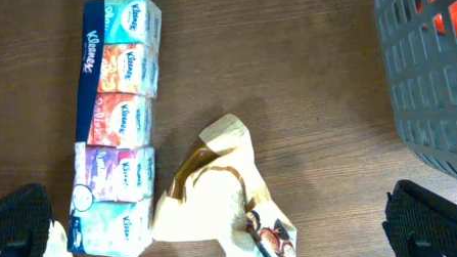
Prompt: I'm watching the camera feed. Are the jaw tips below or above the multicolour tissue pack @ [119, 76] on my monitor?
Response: below

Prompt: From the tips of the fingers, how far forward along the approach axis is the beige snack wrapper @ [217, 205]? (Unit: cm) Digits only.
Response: 18.0

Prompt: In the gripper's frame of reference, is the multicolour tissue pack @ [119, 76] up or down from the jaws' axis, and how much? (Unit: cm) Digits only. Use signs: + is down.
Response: 7.1

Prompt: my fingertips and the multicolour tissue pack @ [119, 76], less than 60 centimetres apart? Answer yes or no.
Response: yes

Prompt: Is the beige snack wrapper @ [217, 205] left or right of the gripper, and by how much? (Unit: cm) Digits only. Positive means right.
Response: -1.1

